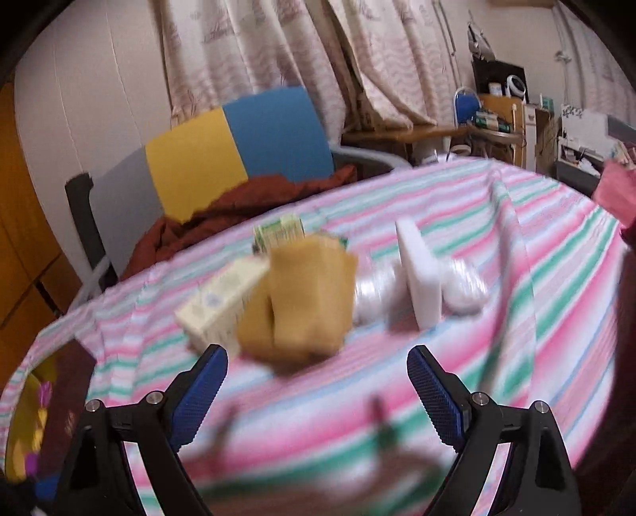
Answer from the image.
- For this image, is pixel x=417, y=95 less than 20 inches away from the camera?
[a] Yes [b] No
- b
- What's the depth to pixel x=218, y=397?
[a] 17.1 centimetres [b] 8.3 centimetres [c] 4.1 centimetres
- a
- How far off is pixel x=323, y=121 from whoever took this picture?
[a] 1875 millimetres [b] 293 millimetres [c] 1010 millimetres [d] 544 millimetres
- c
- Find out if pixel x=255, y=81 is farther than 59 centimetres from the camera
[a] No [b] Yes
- b
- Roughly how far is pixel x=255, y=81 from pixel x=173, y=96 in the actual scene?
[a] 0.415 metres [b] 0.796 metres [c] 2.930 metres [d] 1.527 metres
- a
